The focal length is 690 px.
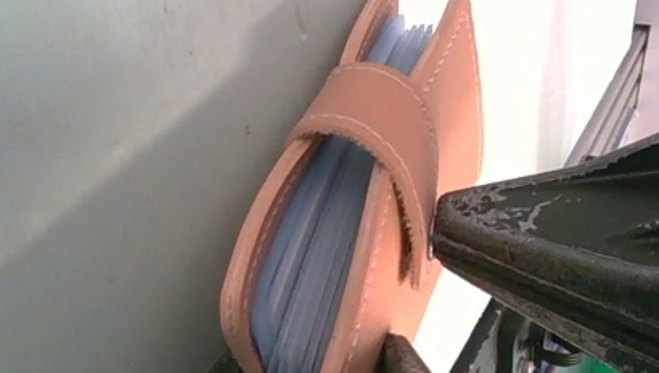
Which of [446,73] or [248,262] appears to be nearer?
[248,262]

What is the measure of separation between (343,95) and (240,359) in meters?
0.051

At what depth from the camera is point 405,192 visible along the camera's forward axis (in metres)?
0.123

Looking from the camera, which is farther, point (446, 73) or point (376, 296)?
point (446, 73)

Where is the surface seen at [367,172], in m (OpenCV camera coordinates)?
(0.007, -0.002, 0.128)

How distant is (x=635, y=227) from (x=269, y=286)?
6.4cm

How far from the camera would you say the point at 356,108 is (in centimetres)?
12.6

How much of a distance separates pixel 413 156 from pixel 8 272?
0.069 meters

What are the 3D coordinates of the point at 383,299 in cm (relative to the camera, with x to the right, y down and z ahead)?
(1.0, 2.1, 12.5)

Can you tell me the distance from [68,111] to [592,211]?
0.298 ft

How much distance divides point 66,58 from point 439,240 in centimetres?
7.7

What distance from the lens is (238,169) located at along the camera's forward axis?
0.447 feet

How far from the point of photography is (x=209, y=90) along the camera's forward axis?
0.411ft

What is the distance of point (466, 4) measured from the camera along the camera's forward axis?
155 millimetres

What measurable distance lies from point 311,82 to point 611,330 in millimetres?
80

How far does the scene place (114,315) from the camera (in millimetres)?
113

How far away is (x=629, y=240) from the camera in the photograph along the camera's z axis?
11.8 centimetres

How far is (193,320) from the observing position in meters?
0.131

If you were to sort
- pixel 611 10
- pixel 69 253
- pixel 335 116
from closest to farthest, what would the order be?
pixel 69 253 → pixel 335 116 → pixel 611 10

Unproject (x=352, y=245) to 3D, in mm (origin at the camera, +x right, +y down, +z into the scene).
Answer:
(4, 11, 122)

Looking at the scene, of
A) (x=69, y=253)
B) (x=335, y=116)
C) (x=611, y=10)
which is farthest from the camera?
(x=611, y=10)

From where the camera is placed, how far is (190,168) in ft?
0.407
